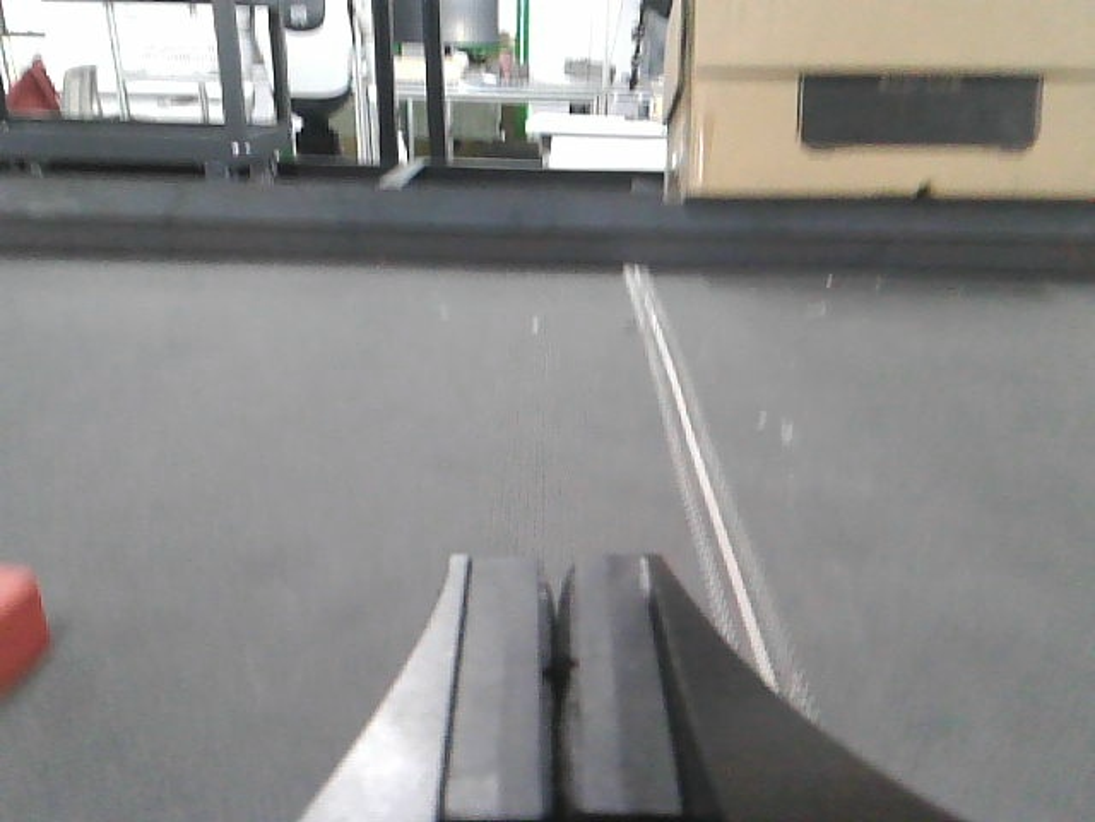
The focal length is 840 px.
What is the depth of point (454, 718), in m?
0.085
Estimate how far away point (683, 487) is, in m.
0.491
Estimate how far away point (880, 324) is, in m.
0.765
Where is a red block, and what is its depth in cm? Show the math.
Position in the image: (24, 632)
Edge pixels: (24, 569), (24, 673)
Size in pixels = 673 − 569 = 104 px
Physical size ≈ 4.2 cm
Depth = focal length × physical size / size in pixels = 840 × 4.2 / 104 = 33.9 cm
